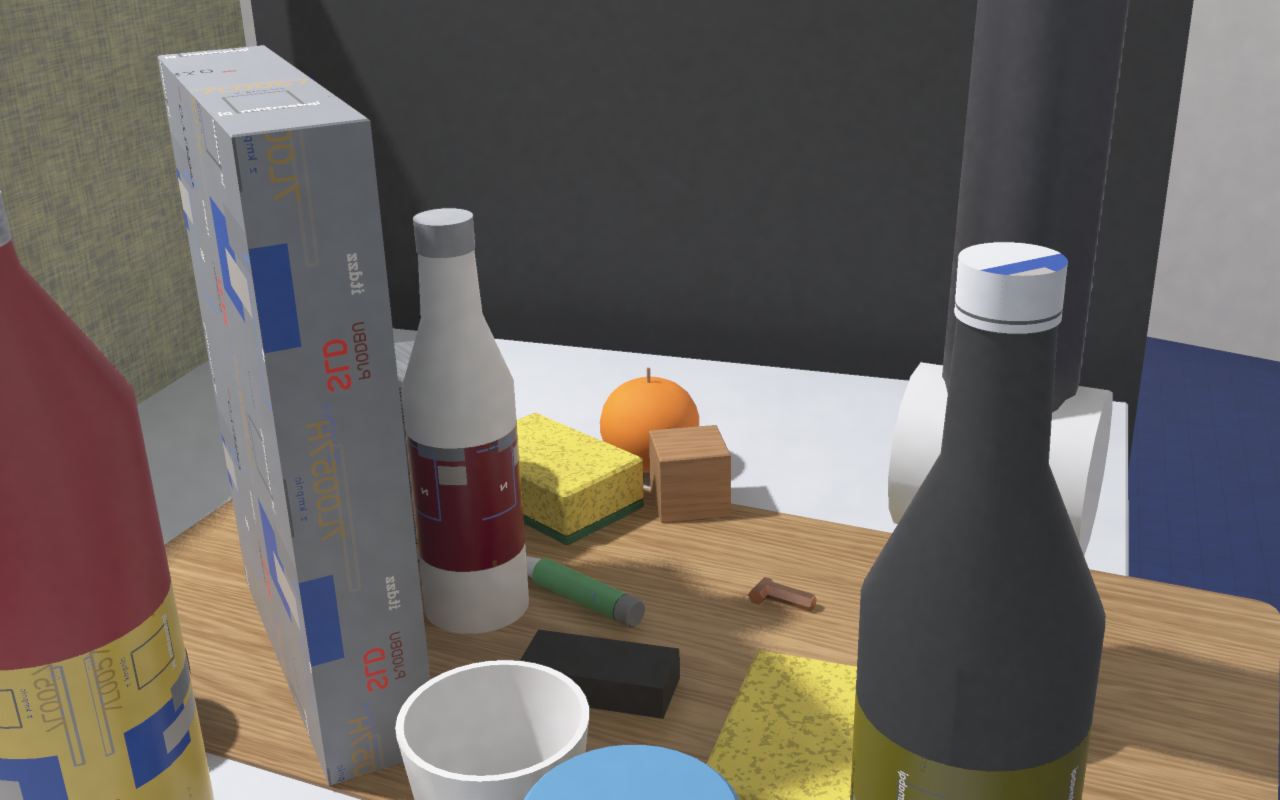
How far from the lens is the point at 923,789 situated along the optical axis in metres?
0.421

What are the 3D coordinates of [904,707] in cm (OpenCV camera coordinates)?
(8.2, 9.5, 41.5)

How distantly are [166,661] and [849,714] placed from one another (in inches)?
11.90

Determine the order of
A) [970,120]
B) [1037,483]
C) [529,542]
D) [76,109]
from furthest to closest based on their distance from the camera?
1. [76,109]
2. [529,542]
3. [970,120]
4. [1037,483]

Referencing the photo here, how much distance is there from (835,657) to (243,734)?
30.8 cm

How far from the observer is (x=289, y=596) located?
2.060 ft

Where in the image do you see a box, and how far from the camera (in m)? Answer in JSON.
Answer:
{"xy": [305, 386], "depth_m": 0.558}

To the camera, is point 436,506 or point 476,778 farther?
point 436,506

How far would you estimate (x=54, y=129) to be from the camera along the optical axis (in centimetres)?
93.8

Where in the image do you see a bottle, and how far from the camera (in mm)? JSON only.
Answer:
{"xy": [462, 441], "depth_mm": 701}

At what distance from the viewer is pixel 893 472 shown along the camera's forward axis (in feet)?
2.019

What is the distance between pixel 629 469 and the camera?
2.806ft

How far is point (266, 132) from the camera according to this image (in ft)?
1.687

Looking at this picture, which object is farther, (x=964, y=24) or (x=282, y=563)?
(x=964, y=24)

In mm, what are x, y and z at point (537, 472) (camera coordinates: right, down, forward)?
(-64, 46, 847)

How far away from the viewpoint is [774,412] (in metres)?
1.012

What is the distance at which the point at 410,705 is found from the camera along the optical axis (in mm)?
544

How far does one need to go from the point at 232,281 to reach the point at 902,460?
309 millimetres

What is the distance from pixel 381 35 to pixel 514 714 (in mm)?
743
